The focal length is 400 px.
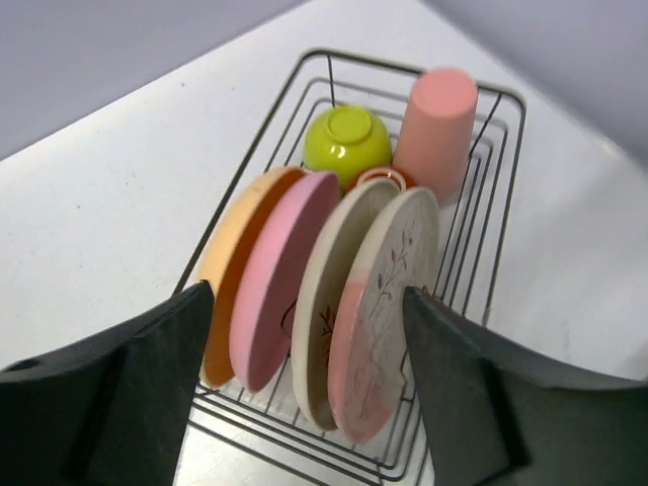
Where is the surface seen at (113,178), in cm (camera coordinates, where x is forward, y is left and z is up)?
(53.8, 28.5, 9.2)

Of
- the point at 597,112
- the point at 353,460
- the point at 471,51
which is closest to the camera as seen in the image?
the point at 353,460

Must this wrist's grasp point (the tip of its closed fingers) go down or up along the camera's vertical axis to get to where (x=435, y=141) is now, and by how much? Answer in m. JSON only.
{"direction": "up", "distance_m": 0.116}

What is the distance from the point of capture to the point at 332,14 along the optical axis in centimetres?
63.9

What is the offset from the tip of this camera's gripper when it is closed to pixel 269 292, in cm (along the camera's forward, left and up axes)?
(10.3, 2.7, -1.2)

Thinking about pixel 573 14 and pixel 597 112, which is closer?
pixel 573 14

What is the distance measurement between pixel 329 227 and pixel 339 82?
39.3cm

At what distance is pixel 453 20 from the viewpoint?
2.076 ft

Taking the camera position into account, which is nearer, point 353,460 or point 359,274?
point 359,274

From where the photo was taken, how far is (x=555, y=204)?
0.476 metres

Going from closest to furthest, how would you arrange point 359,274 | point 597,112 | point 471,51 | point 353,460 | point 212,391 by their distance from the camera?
point 359,274
point 353,460
point 212,391
point 597,112
point 471,51

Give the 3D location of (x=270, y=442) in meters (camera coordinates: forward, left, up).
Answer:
(0.395, 0.052, -0.198)

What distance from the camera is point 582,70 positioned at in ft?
1.742

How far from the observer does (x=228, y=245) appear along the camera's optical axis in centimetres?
25.4

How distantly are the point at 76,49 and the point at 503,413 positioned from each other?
638mm

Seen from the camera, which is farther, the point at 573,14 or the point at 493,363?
the point at 573,14

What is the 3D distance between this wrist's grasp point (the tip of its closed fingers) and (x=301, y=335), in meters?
0.102

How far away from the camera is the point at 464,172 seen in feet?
1.418

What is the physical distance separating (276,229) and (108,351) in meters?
0.182

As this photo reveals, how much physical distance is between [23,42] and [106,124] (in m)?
0.130

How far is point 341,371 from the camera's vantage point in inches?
9.57

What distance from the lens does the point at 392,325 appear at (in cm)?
31.7

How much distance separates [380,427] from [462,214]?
0.270m

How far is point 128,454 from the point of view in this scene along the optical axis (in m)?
0.086

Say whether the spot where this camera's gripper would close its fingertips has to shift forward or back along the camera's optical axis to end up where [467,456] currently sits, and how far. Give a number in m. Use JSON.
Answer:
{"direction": "back", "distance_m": 0.066}

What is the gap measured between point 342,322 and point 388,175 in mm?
216

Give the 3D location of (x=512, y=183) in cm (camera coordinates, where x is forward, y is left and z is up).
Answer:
(48.4, -23.4, 7.6)
